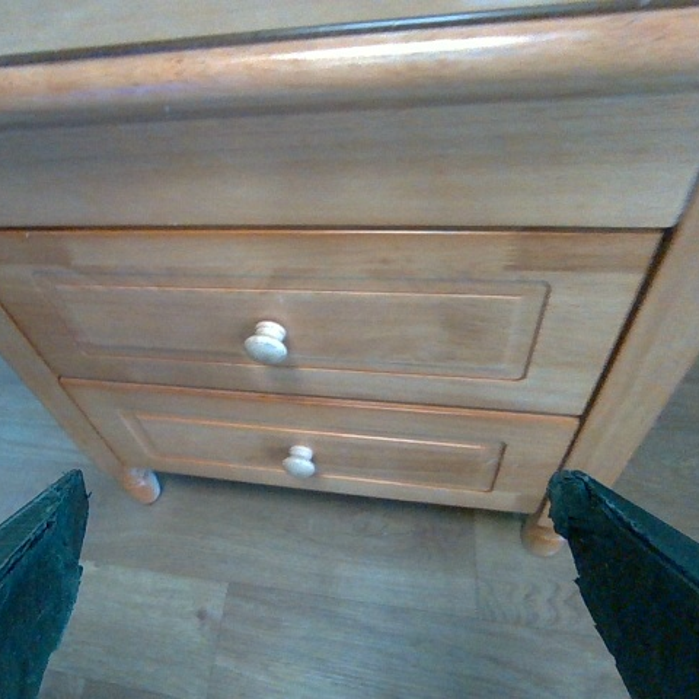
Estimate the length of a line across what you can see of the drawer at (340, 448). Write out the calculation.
Physical size ≈ 36.8 cm
Edge pixels: (97, 429), (557, 465)
Apparent size = sqrt((557 - 97)^2 + (465 - 429)^2) = 461 px
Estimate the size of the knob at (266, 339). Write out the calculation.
Physical size ≈ 2.4 cm
Edge pixels: (266, 321), (266, 363)
Apparent size = 363 - 321 = 42 px
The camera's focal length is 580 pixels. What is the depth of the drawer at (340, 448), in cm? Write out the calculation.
Distance from the camera = focal length * physical size / apparent size = 580 * 36.8 / 461 = 46.3 cm
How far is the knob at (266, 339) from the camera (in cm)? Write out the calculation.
Distance from the camera = focal length * physical size / apparent size = 580 * 2.4 / 42 = 33.1 cm
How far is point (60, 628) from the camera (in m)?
0.089
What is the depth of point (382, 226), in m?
0.271
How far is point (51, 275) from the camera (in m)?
0.350
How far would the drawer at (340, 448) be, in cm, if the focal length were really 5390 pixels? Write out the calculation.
Distance from the camera = focal length * physical size / apparent size = 5390 * 36.8 / 461 = 430.3 cm
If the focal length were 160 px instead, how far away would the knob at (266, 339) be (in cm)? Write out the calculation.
Distance from the camera = focal length * physical size / apparent size = 160 * 2.4 / 42 = 9.1 cm
